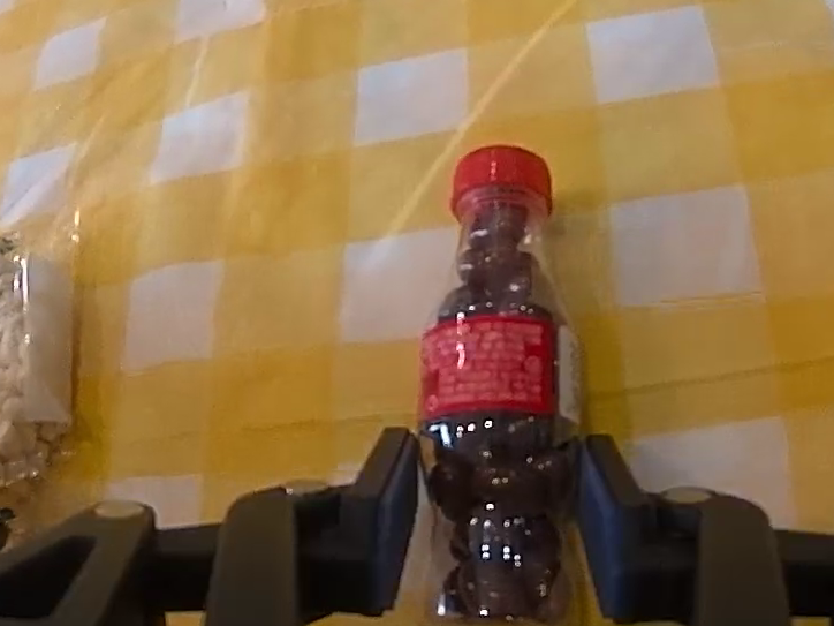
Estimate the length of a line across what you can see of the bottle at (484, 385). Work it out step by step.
Real span: about 2.6 cm
Opposite edges: (422, 385), (577, 385)
Span in the image = 577 - 422 = 155 px
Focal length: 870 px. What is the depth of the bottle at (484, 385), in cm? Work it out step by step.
Distance = focal length * real span / span in the image = 870 * 2.6 / 155 = 14.6 cm
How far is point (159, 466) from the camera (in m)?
0.190
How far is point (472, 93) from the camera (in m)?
0.219
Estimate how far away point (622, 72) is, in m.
0.211
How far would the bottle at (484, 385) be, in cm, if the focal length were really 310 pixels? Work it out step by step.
Distance = focal length * real span / span in the image = 310 * 2.6 / 155 = 5.2 cm
